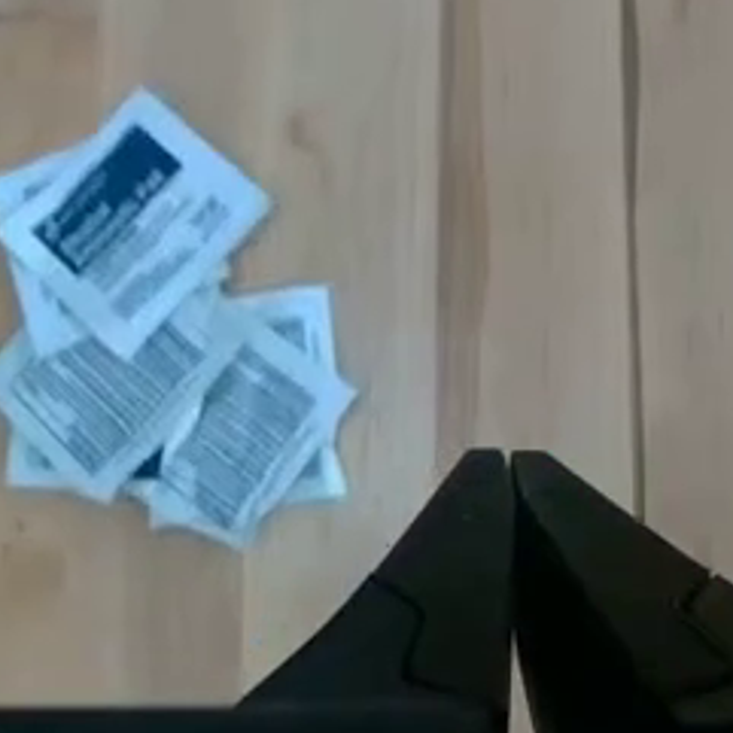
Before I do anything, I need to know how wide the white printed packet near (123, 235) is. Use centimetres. 5.1 centimetres
